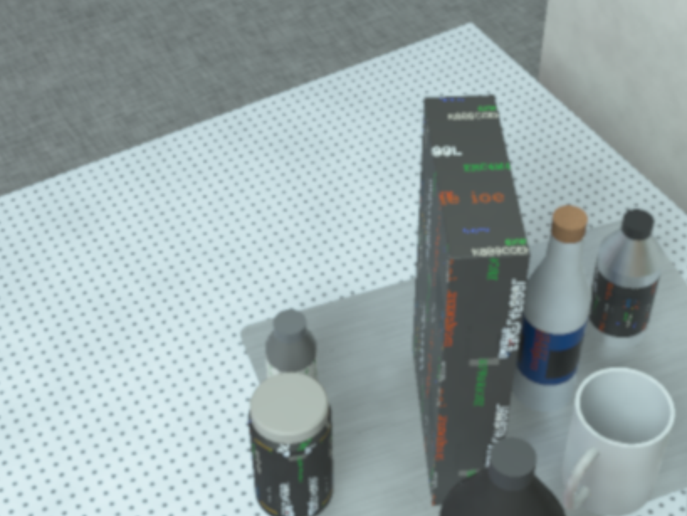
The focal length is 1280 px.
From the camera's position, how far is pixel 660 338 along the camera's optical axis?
127.9 cm

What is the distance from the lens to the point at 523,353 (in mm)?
1180

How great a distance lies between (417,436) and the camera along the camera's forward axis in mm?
1201

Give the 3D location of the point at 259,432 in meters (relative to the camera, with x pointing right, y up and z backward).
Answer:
(-0.069, -0.143, -1.058)

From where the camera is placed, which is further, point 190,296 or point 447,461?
point 190,296

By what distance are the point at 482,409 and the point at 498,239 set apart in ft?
0.599

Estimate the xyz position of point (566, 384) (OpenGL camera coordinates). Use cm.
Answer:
(21.0, -11.8, -119.5)

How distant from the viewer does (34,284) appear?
1.338m

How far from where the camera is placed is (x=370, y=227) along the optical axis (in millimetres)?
1392

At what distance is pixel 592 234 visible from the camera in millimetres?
1381

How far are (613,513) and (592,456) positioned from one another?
91 millimetres

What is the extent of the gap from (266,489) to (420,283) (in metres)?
0.226

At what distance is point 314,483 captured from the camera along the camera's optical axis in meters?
1.098

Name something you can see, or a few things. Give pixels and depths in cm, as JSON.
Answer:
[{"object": "jar", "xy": [291, 447], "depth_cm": 105.4}, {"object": "mug", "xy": [610, 464], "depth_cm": 108.4}]

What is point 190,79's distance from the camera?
9.142 ft

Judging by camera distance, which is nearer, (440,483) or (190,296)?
(440,483)

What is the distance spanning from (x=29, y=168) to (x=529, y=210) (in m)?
1.454
